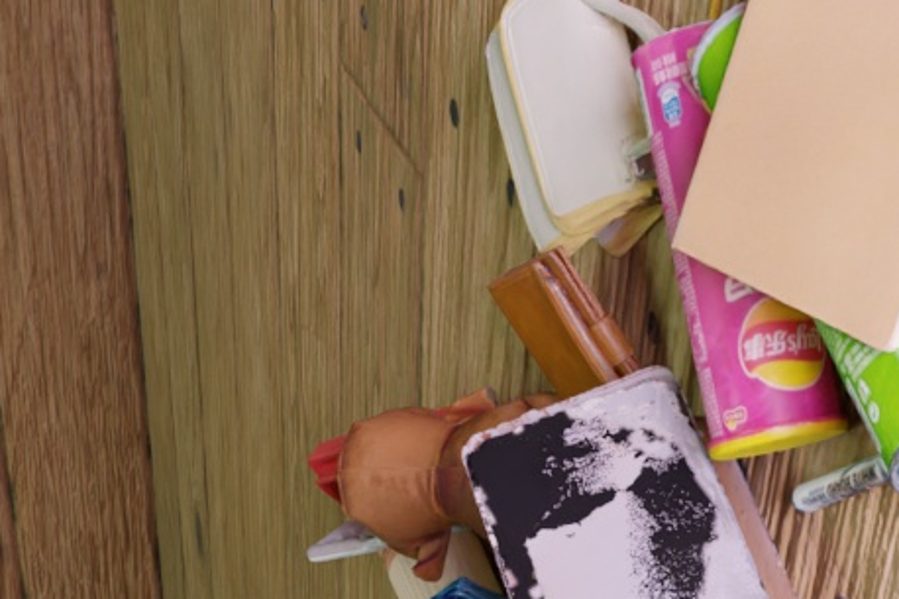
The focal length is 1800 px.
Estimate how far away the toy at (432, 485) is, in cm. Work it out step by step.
Edges: (345, 513), (553, 399)
Real size across the view ≈ 16.6 cm
Apparent size = √((553 − 345)² + (513 − 399)²) = 237 px
Distance from the camera = focal length × real size / apparent size = 1800 × 16.6 / 237 = 126.1 cm
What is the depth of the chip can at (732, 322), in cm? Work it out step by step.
Edges: (677, 27), (782, 450)
Real size across the view ≈ 22.0 cm
Apparent size = √((782 − 677)² + (450 − 27)²) = 436 px
Distance from the camera = focal length × real size / apparent size = 1800 × 22.0 / 436 = 90.8 cm
